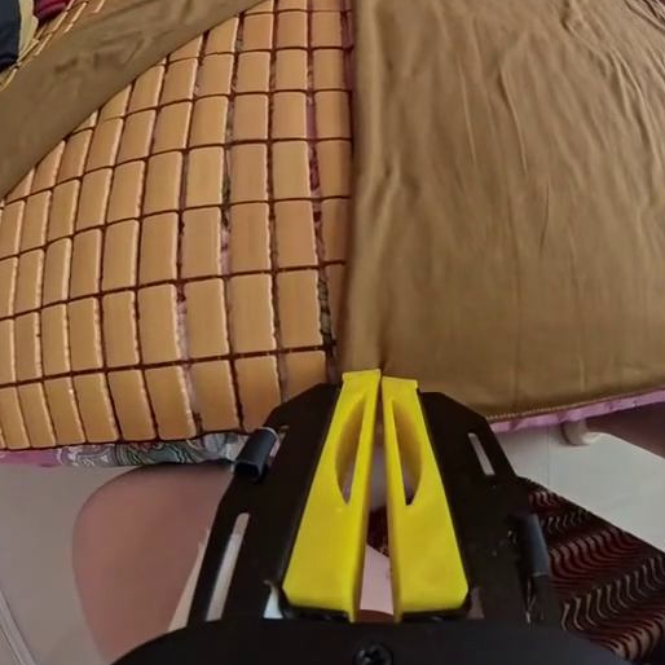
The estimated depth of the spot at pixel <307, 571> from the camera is 2.4 in.
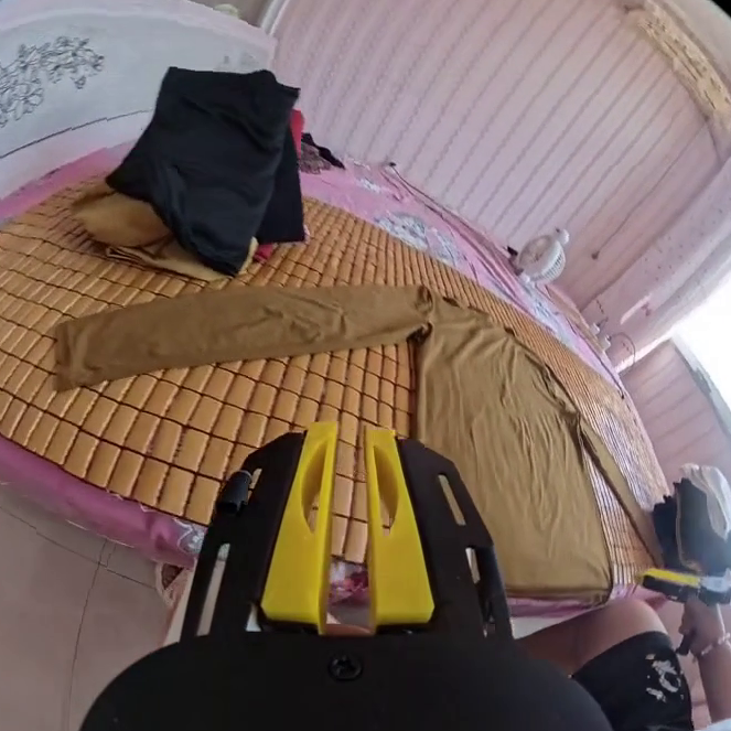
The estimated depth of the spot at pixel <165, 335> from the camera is 12.9 in.
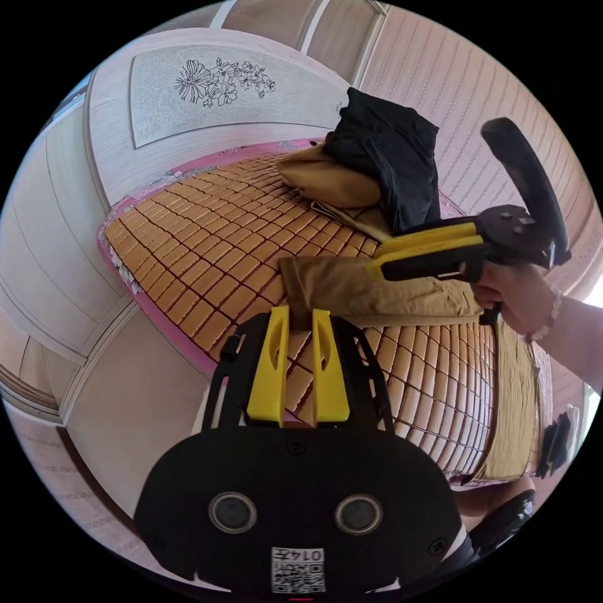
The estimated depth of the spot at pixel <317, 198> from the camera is 11.2 in.
